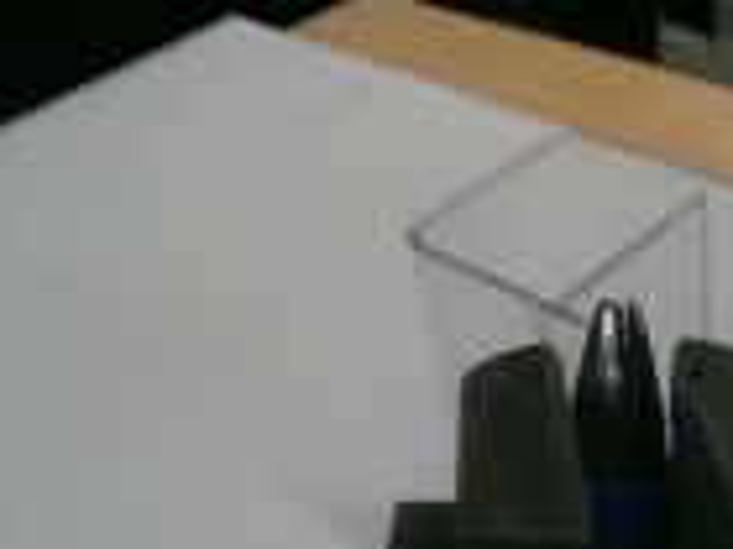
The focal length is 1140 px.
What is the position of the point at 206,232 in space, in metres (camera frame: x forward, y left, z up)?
(0.487, 0.064, 0.016)

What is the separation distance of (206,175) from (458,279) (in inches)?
11.54

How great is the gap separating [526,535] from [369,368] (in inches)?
12.51

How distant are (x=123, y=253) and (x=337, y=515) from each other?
0.191m

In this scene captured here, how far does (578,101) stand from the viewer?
563 millimetres

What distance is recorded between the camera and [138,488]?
0.367 meters

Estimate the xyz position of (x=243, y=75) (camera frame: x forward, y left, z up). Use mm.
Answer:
(608, 60, 101)

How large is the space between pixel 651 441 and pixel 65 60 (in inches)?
50.42

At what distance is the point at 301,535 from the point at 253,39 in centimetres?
37.2

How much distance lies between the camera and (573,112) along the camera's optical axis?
0.554 meters

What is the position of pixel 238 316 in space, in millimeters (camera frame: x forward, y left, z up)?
(434, 46, -16)

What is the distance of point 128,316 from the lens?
17.64 inches

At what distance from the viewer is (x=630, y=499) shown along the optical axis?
90 mm

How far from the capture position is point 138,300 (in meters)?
0.456

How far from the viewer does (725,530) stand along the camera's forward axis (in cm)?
7.7

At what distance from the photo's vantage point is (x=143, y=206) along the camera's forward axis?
516 mm

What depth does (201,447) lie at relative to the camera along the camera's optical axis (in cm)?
37.6

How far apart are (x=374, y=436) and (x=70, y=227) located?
0.207 metres
